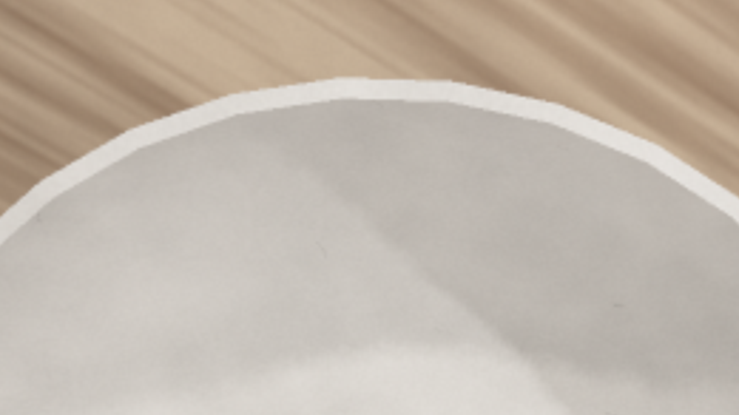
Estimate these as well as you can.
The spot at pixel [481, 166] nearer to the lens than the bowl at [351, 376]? Yep.
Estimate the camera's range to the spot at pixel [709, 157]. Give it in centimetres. 15.4
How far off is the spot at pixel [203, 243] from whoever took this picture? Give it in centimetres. 15.1
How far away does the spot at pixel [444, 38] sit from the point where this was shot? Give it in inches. 6.2
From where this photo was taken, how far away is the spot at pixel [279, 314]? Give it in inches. 6.6
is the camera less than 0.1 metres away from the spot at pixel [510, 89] Nope.
